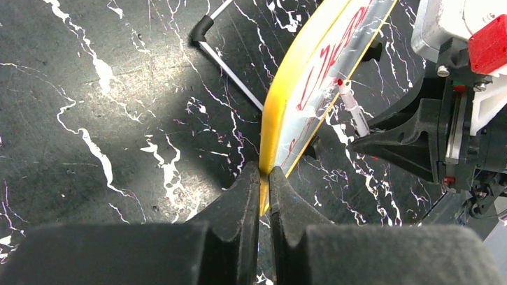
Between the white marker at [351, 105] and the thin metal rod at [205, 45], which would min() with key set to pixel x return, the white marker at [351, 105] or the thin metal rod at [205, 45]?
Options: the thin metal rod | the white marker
the thin metal rod
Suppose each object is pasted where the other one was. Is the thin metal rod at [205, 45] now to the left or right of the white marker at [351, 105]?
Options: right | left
right
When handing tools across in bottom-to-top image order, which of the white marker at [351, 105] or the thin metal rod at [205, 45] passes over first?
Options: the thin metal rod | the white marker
the white marker
